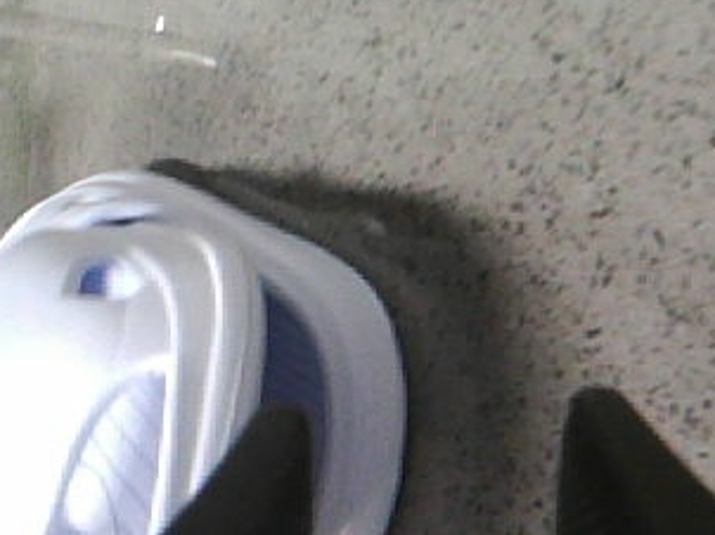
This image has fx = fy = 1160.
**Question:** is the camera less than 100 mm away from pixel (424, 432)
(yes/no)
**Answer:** No

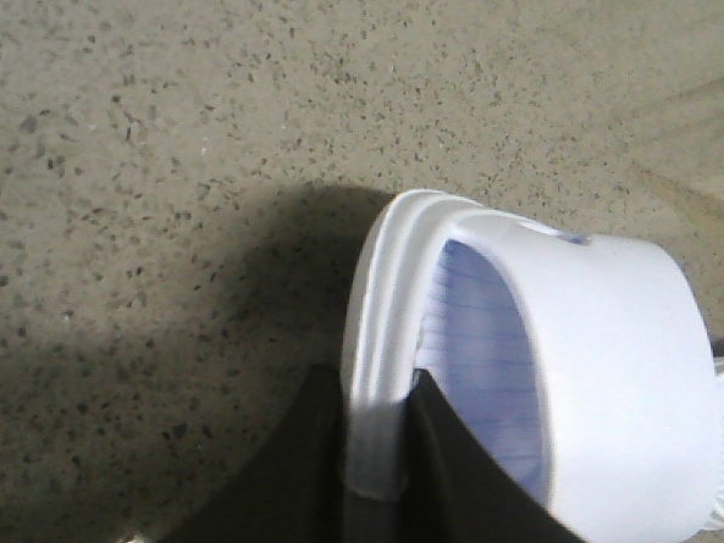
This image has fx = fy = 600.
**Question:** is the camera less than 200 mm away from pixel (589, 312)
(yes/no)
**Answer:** Yes

